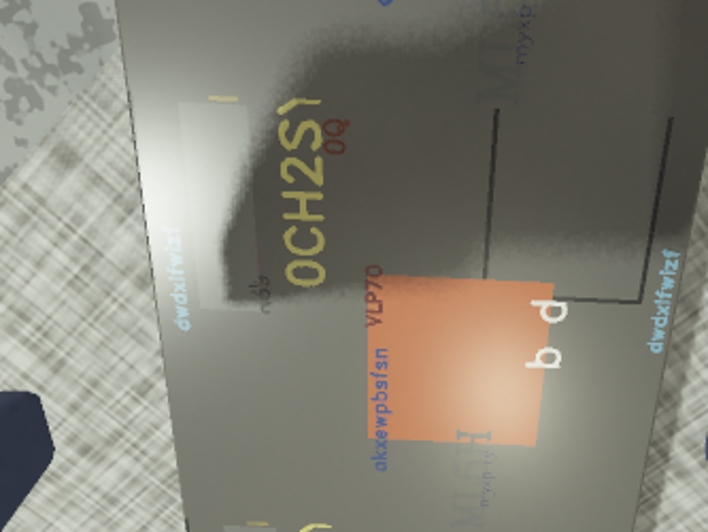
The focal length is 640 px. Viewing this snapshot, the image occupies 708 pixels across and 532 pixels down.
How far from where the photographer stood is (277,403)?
5.09 inches

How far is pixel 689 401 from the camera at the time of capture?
14.2cm

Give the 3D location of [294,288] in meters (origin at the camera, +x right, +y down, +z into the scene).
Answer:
(-0.010, 0.004, 0.119)

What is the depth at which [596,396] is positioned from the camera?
118 millimetres

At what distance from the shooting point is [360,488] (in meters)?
0.134

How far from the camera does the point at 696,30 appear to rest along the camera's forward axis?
0.092 metres

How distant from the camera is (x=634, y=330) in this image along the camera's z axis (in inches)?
4.40

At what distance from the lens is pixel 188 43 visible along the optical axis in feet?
0.349

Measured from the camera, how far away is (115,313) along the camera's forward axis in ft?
0.515

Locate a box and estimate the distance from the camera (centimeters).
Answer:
[419, 205], 11.0 centimeters
